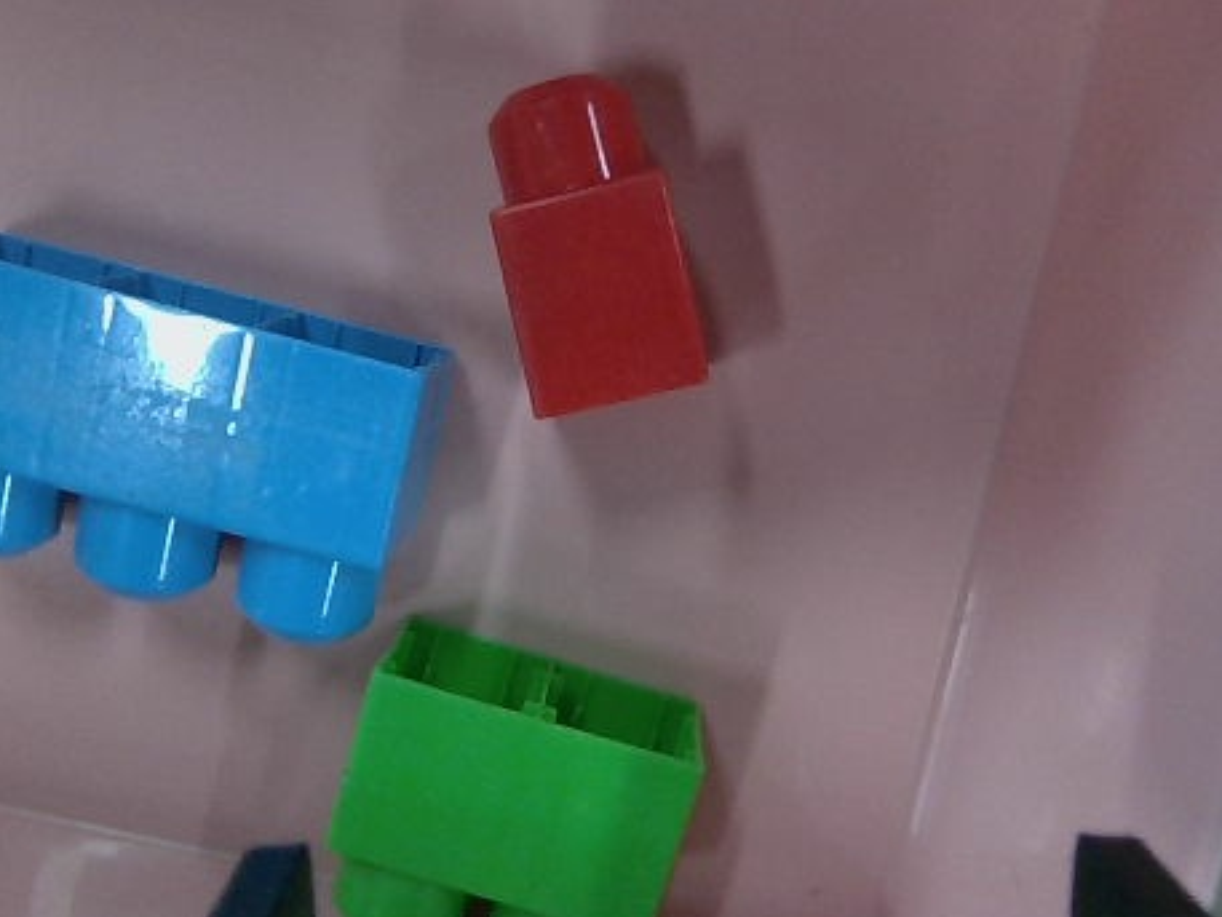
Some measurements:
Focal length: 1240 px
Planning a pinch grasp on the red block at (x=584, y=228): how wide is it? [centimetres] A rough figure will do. 3
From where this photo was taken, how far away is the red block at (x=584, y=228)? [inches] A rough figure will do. 8
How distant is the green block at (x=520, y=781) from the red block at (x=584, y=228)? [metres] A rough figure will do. 0.10
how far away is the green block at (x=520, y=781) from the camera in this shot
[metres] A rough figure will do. 0.23
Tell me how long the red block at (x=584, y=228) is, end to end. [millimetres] 57
